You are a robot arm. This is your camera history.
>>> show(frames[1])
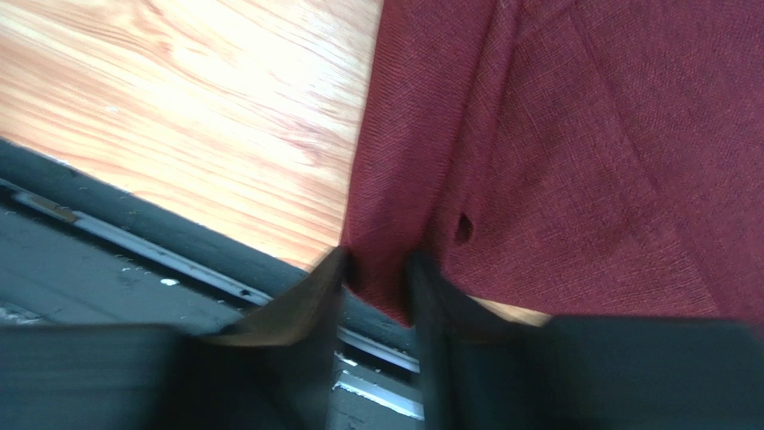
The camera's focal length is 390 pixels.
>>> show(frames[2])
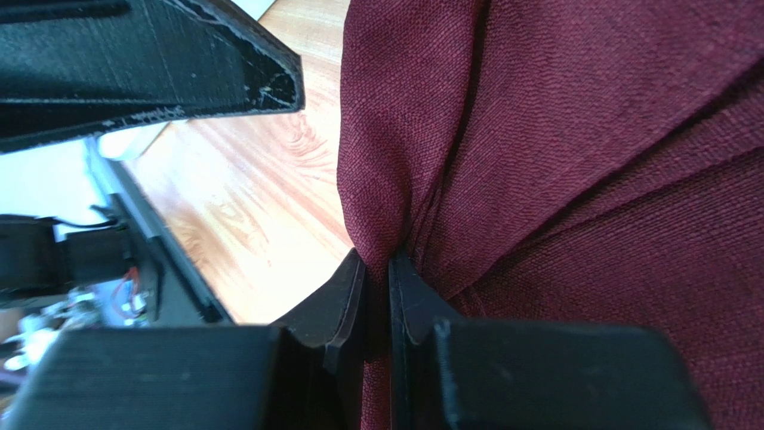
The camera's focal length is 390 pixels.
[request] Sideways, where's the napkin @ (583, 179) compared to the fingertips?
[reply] 54 mm right
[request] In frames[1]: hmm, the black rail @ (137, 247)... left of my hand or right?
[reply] Left
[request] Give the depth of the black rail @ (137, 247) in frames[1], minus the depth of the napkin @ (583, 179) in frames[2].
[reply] 109 mm
